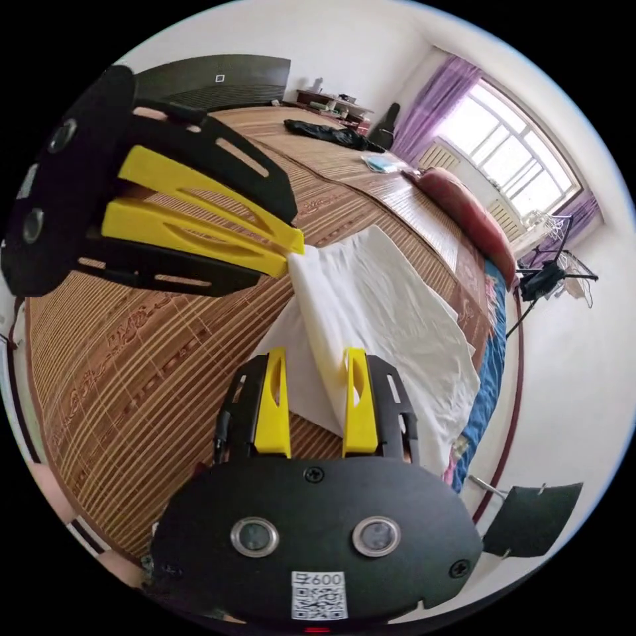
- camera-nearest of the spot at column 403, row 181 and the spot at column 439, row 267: the spot at column 439, row 267
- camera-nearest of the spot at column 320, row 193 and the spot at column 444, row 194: the spot at column 320, row 193
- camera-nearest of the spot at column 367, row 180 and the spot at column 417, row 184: the spot at column 367, row 180
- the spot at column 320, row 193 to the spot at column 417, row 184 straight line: 549 mm
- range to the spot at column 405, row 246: 392 mm
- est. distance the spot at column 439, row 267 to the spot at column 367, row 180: 374 mm
